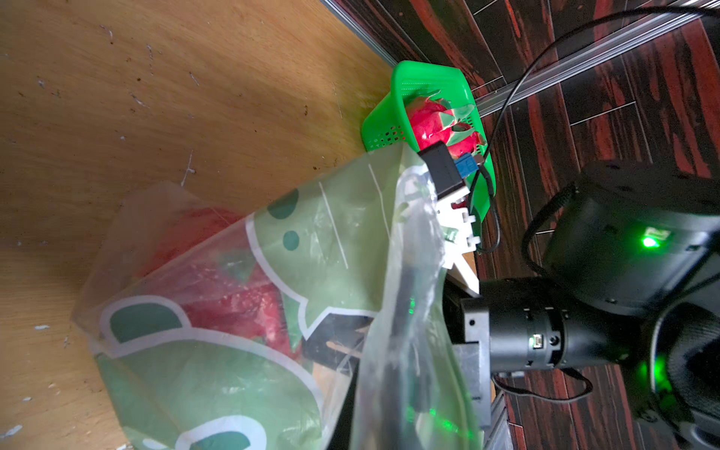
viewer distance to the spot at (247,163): 0.248 m.
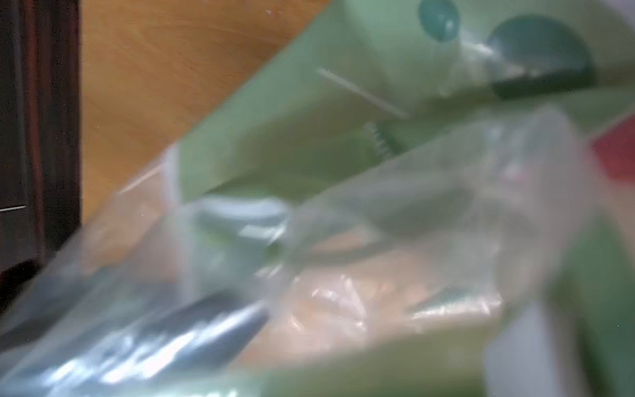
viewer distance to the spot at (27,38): 0.442 m.
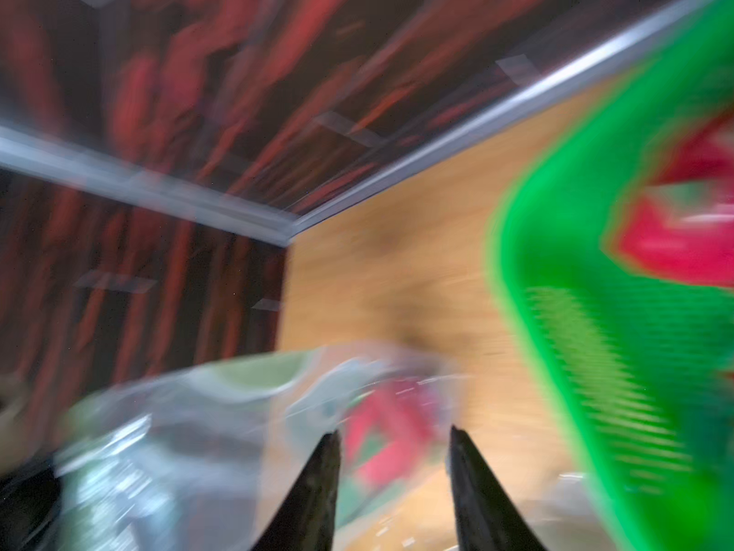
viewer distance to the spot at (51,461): 0.252 m.
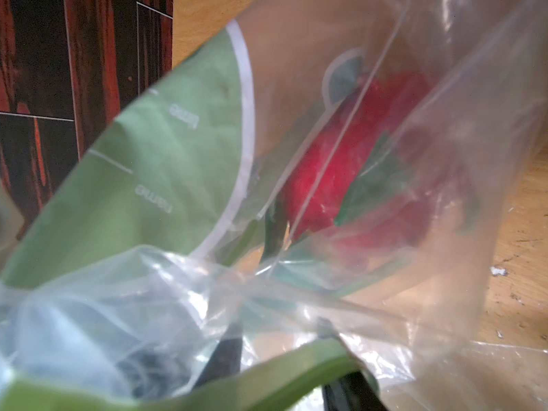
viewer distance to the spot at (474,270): 0.154 m.
